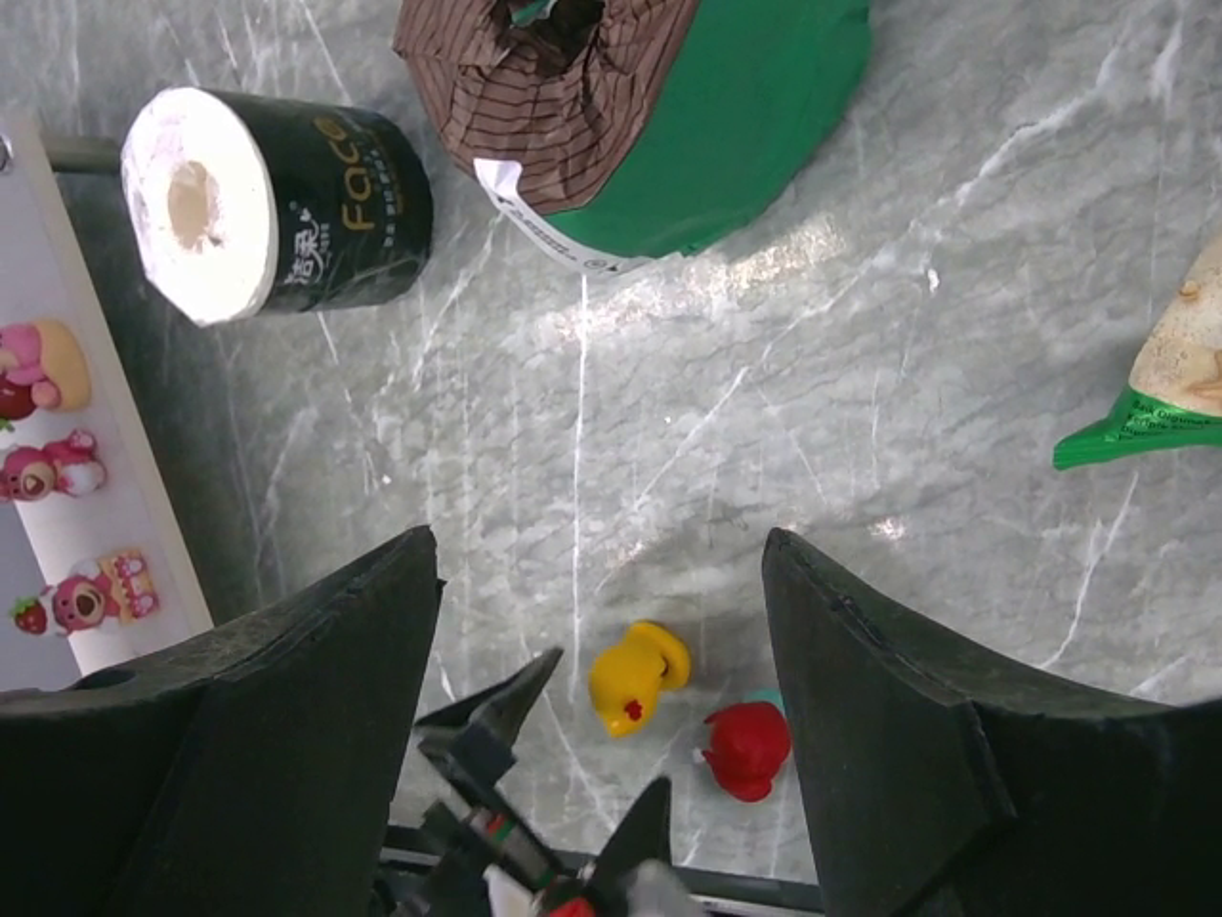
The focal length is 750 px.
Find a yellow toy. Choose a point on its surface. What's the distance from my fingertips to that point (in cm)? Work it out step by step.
Where the fingertips would meet: at (598, 547), depth ≈ 14.9 cm
Yellow toy: at (646, 663), depth ≈ 35.4 cm
Ahead = object depth − fingertip depth = 35.4 − 14.9 = 20.5 cm
Right of the fingertips ≈ 1.5 cm
Down from the fingertips ≈ 8.0 cm
Straight-line distance = √(ahead² + right² + down²) = √(20.5² + 1.5² + 8.0²) = 22.1 cm
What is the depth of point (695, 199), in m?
0.246
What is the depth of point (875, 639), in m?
0.089
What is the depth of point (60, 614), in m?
0.477
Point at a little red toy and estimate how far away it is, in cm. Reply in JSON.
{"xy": [65, 467], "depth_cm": 48.5}
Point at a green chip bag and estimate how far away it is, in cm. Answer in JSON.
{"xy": [1169, 405], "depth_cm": 20.0}
